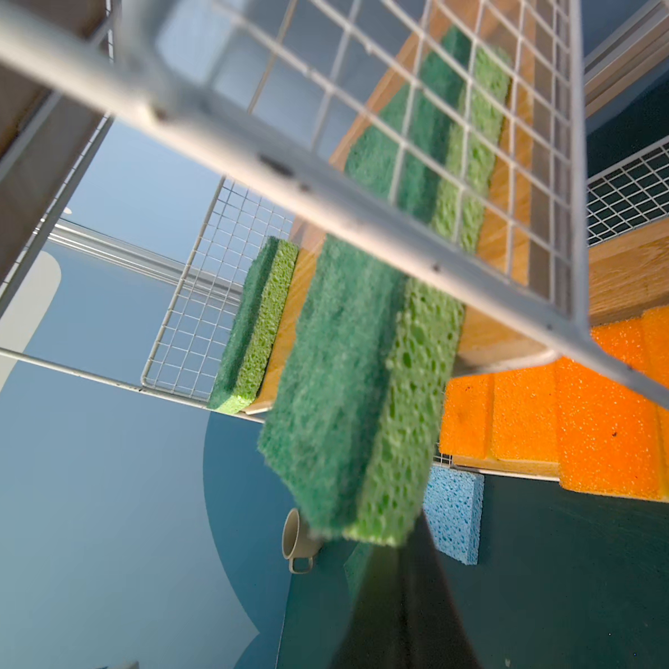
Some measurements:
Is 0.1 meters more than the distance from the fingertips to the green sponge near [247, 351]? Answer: No
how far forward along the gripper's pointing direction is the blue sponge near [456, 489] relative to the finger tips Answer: 21.6 centimeters
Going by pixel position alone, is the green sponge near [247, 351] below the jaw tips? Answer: No
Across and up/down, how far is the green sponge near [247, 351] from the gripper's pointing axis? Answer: Left 9.9 centimeters, down 4.4 centimeters
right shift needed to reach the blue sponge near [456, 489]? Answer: Yes
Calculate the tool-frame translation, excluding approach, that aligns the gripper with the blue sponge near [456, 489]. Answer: Right 6.5 centimeters, down 23.6 centimeters
